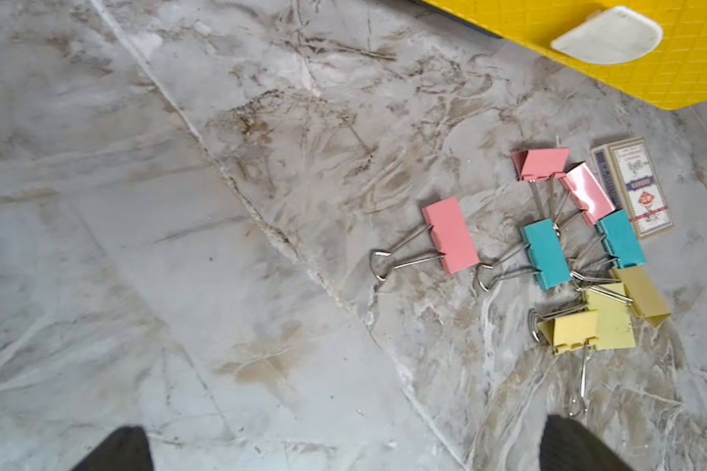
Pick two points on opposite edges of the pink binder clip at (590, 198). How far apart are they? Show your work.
Actual size ≈ 5.1 cm
Edge pixels: (571, 169), (603, 217)
Size in pixels = √((603 − 571)² + (217 − 169)²) = 58 px
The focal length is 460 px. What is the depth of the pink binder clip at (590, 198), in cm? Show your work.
Distance = focal length × actual size / size in pixels = 460 × 5.1 / 58 = 40.4 cm
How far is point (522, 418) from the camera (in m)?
0.35
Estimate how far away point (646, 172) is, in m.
0.45
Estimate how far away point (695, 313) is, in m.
0.46
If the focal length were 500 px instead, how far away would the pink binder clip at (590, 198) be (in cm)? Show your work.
Distance = focal length × actual size / size in pixels = 500 × 5.1 / 58 = 44.0 cm
